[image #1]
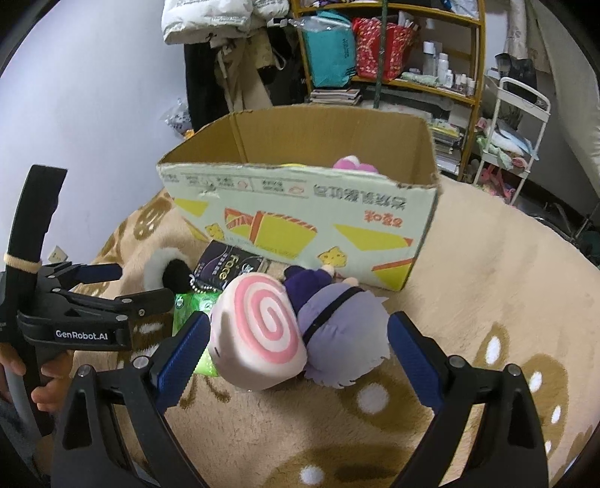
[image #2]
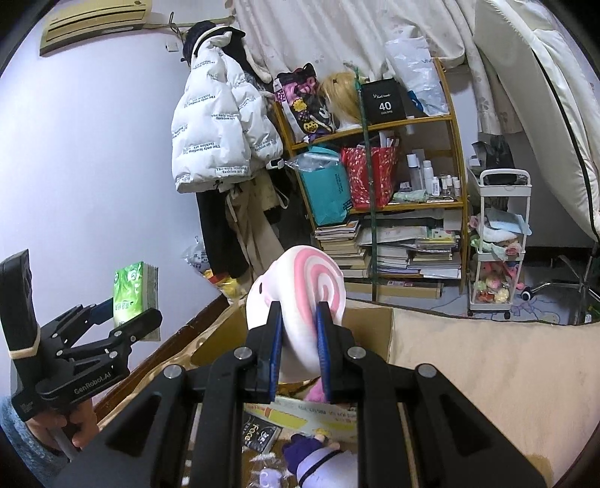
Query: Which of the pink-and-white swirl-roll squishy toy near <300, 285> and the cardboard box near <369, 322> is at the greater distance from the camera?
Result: the cardboard box
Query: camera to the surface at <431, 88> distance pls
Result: 55.7 cm
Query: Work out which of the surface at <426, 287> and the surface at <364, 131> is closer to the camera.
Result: the surface at <364, 131>
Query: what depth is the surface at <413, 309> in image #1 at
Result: 18.4 cm
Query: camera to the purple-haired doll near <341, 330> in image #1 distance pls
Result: 13.9 cm
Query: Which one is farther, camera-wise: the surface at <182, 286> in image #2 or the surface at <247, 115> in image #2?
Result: the surface at <182, 286> in image #2
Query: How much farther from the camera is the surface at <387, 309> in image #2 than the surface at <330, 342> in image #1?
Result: 12.5 cm
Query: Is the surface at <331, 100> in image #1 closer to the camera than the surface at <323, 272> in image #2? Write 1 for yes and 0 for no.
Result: 0
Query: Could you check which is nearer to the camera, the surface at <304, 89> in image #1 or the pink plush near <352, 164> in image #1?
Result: the pink plush near <352, 164> in image #1
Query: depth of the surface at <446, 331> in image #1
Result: 16.5 cm
